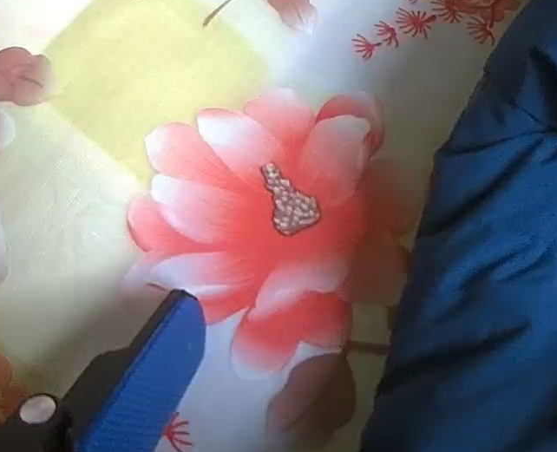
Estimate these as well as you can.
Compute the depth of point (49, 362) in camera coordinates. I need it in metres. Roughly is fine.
0.12
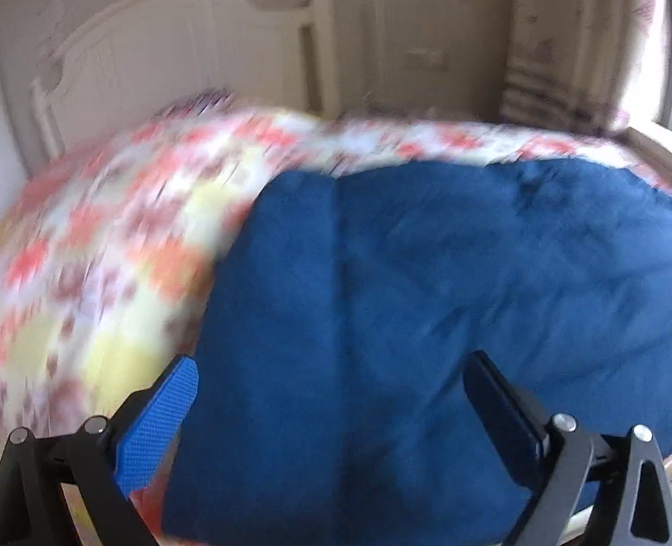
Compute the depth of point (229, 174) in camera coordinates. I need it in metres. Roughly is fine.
0.38
